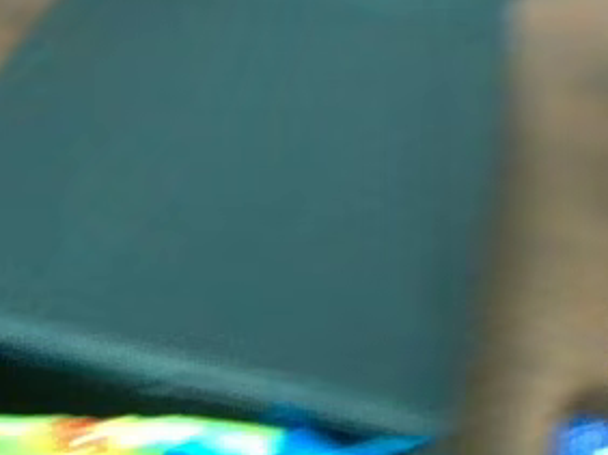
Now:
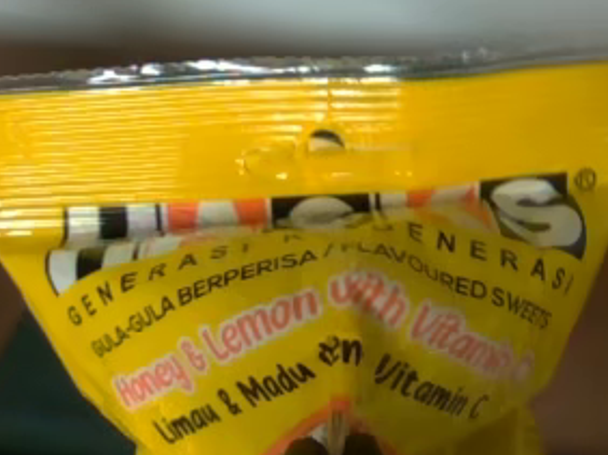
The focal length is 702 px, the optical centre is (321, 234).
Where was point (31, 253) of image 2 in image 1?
moved
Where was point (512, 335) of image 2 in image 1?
moved
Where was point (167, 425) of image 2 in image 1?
moved
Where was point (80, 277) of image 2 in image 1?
moved
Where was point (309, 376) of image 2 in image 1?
moved
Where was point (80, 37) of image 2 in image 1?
out of view
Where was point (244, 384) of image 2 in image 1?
moved
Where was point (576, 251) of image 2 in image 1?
moved
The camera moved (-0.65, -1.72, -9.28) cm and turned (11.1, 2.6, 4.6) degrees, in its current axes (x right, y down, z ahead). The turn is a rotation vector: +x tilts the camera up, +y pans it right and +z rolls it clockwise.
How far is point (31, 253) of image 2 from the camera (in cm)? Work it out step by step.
In image 1: it moved, so can't triangulate
Depth ~ 10.9 cm
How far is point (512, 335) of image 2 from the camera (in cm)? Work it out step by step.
In image 1: it moved, so can't triangulate
Depth ~ 10.4 cm
